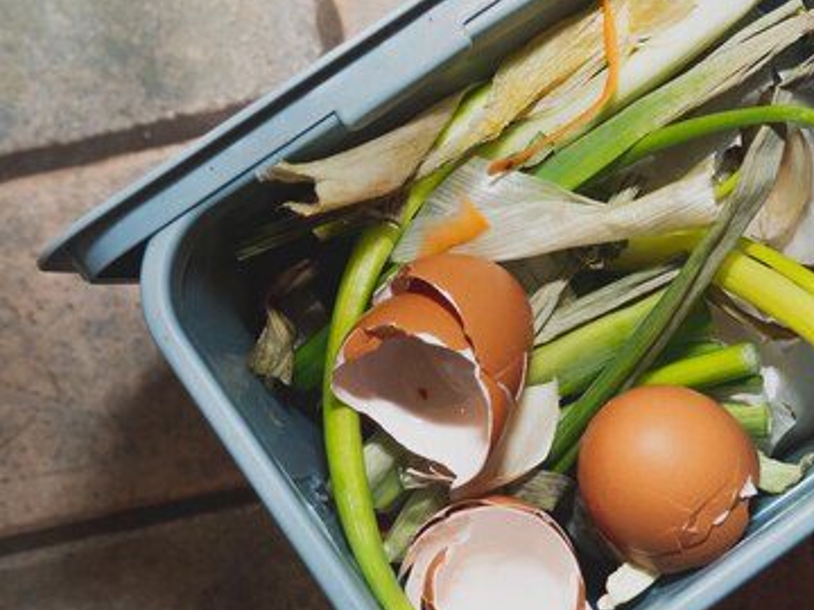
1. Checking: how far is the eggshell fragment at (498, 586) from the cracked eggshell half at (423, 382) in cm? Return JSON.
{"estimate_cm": 5.3}
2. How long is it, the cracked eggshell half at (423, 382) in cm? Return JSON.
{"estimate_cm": 4.4}
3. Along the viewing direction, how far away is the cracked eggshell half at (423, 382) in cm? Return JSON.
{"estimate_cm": 40.8}
